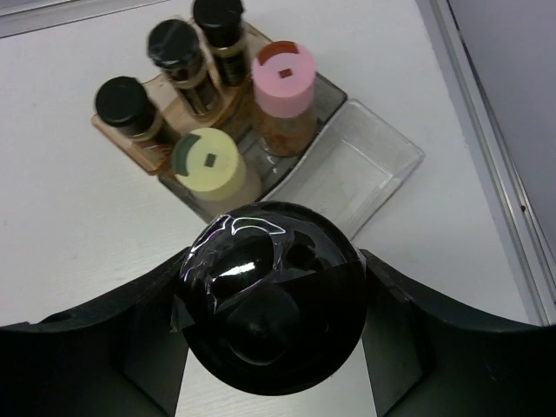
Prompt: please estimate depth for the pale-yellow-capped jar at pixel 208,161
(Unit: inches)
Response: 9in

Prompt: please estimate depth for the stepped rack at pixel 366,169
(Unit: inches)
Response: 13in

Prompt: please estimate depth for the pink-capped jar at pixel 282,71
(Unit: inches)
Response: 10in

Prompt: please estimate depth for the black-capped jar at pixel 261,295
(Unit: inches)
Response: 4in

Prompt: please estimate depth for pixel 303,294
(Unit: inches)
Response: 4in

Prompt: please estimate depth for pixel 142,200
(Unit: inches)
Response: 14in

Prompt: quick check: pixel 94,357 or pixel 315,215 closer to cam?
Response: pixel 94,357

